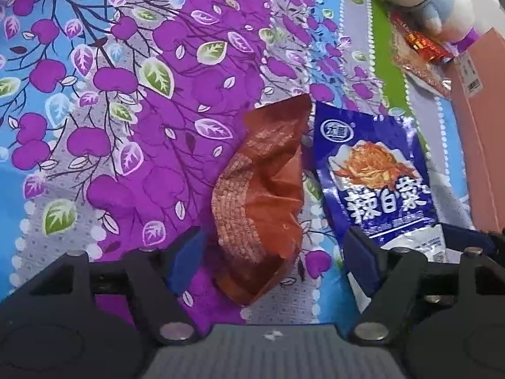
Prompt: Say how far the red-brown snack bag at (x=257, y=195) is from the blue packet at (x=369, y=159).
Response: Roughly 10.9 cm

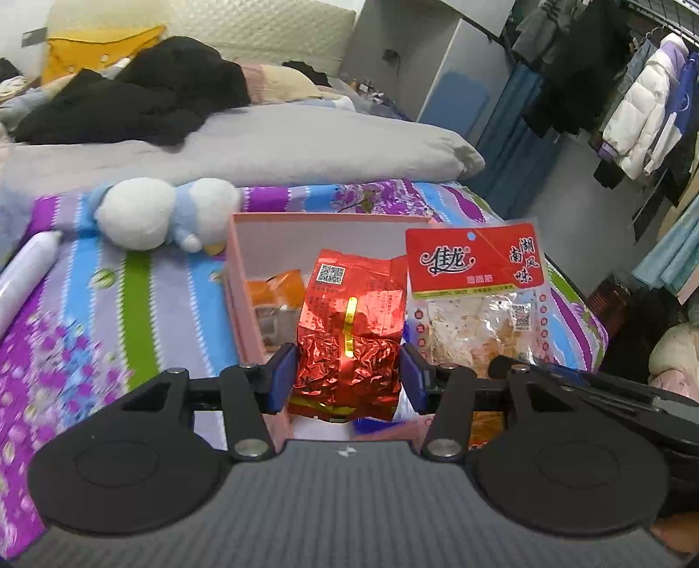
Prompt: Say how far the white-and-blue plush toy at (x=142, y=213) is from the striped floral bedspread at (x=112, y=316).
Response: Roughly 14.5 cm

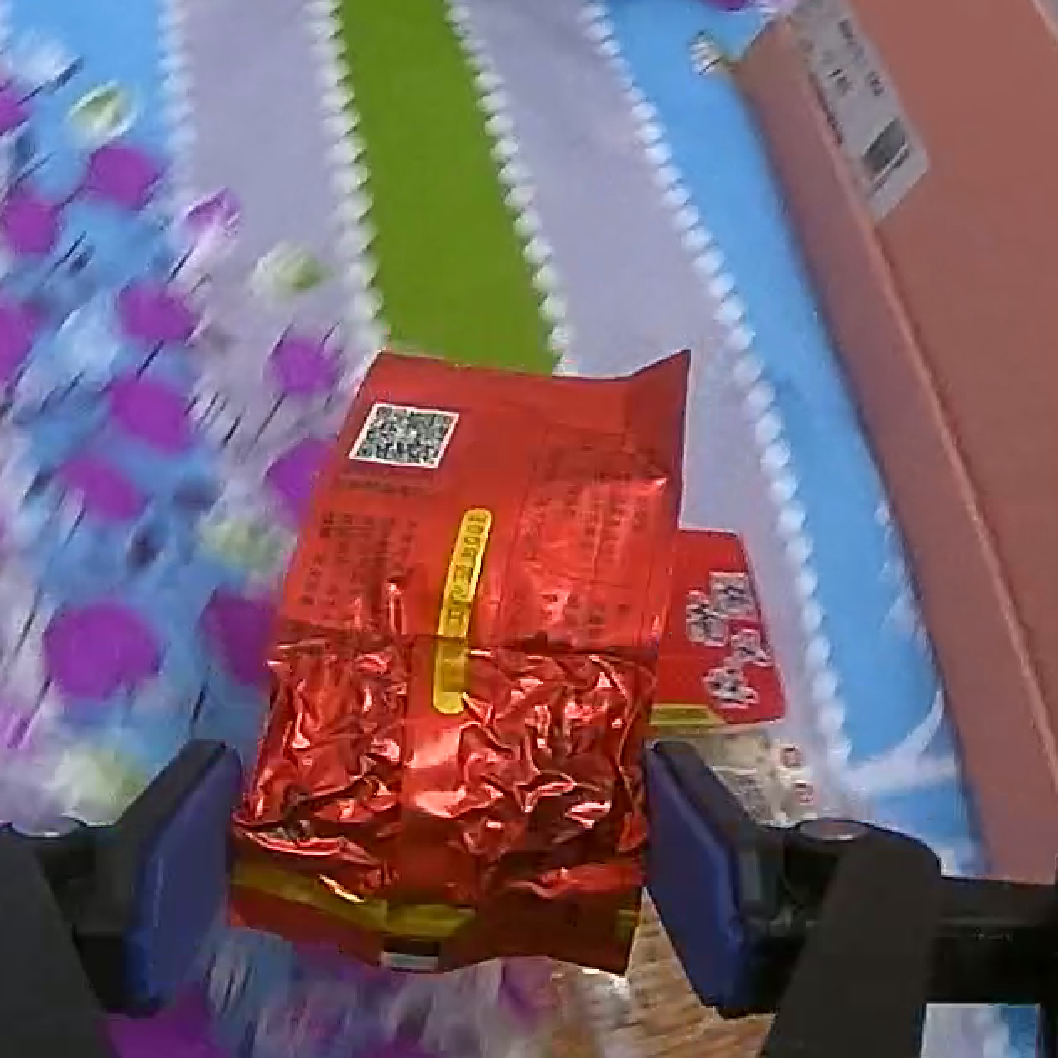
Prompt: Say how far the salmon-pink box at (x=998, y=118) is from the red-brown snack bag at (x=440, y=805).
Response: Roughly 26.0 cm

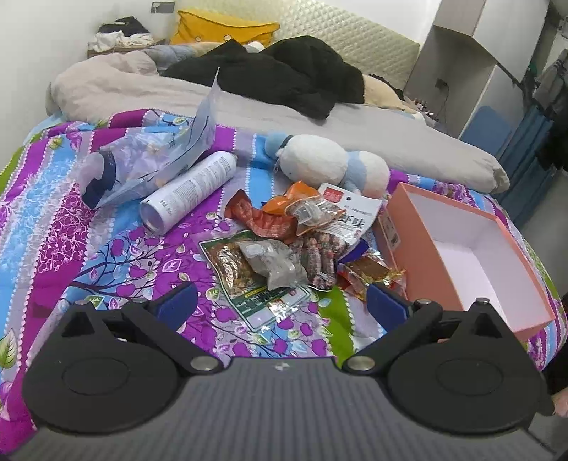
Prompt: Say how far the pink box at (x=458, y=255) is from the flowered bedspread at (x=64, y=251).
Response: Roughly 76.8 cm

